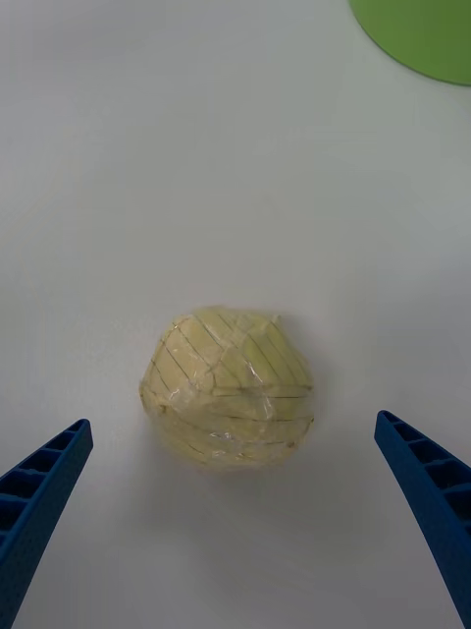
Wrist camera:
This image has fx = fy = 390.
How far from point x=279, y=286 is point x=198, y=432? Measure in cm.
around 9.5 centimetres
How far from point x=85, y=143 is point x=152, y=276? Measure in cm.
around 8.8 centimetres
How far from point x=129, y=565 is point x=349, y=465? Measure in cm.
around 11.3 centimetres
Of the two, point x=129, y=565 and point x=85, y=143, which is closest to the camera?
point x=129, y=565
